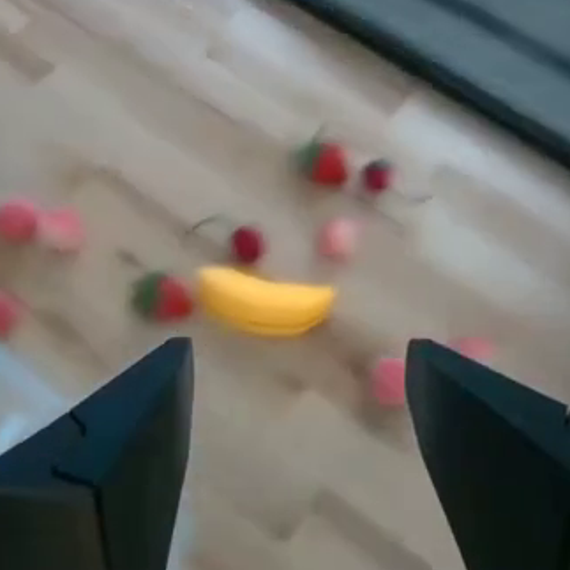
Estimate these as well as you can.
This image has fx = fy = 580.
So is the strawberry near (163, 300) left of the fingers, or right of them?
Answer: left
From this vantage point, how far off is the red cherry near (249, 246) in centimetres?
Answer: approximately 40.3cm
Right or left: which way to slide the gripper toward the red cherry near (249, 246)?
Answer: left
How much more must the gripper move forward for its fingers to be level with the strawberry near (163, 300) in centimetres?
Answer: approximately 24.5cm
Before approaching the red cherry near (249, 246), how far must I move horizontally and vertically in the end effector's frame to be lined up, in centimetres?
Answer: left 1.8cm, then down 7.3cm
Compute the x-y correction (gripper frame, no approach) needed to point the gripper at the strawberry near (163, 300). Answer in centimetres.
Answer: left 7.3cm, then down 9.7cm
